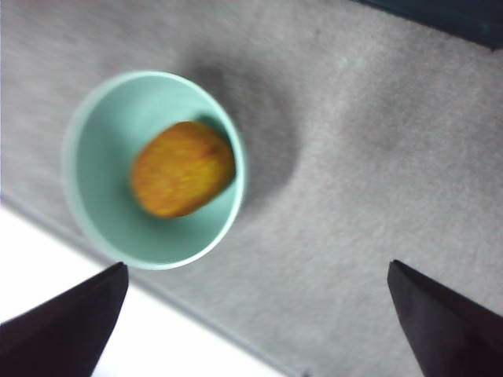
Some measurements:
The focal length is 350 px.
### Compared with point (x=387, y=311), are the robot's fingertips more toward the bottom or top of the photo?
Top.

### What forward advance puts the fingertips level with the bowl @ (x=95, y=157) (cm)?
About 13.1 centimetres.

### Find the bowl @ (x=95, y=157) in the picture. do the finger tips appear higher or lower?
Lower.

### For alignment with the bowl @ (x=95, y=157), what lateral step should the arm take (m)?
0.112 metres left.

